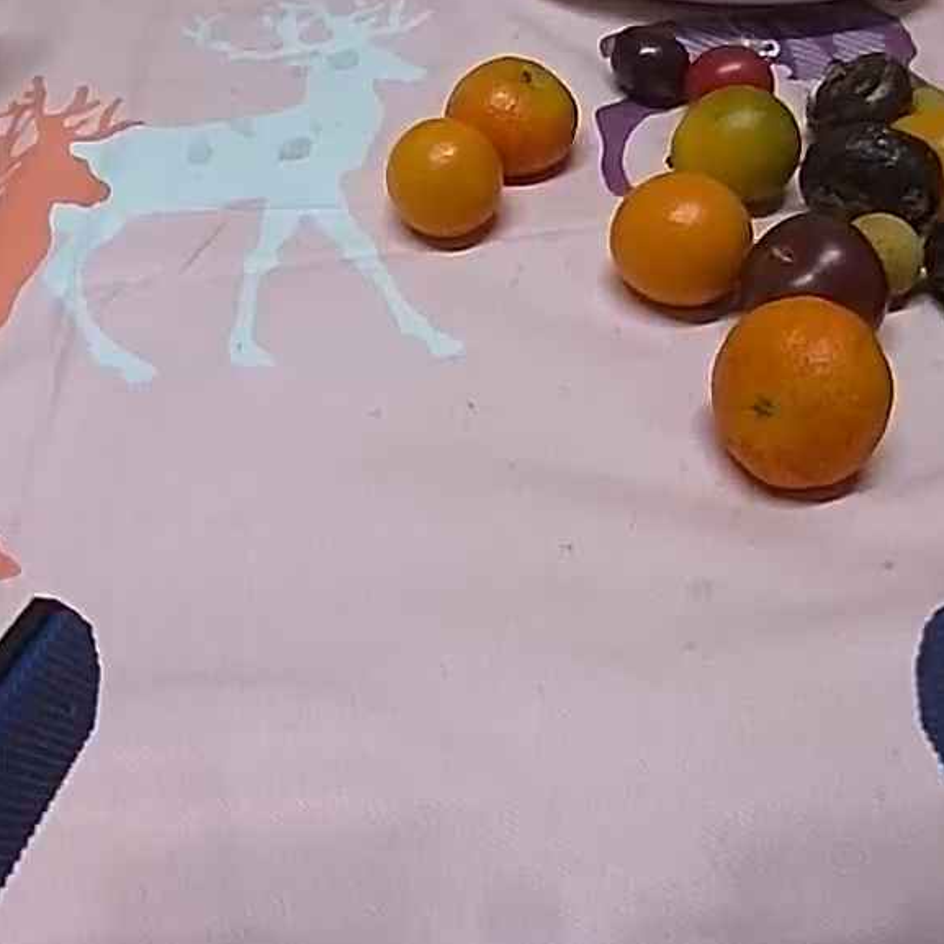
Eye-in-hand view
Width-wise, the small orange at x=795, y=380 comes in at 1.6 inches.
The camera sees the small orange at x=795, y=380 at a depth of 8.2 inches.
